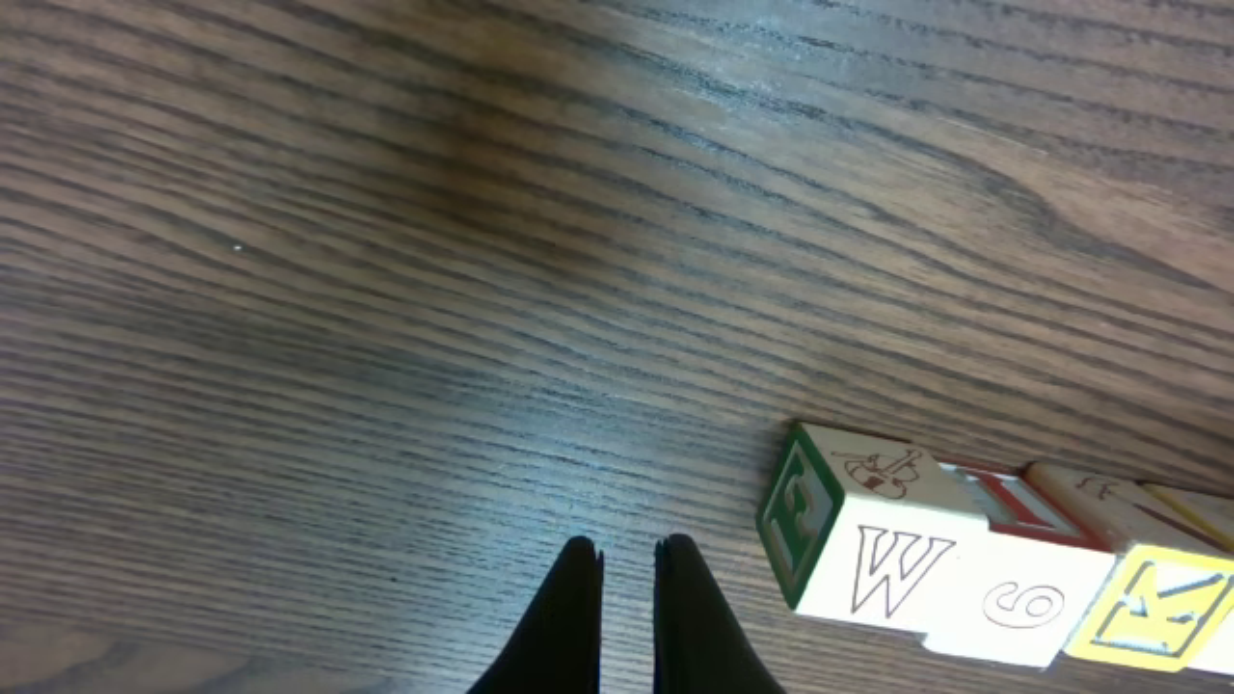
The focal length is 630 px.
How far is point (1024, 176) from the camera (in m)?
0.12
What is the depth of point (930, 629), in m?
0.12
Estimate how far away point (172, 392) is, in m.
0.13
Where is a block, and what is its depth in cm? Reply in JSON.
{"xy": [872, 523], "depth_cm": 11.5}
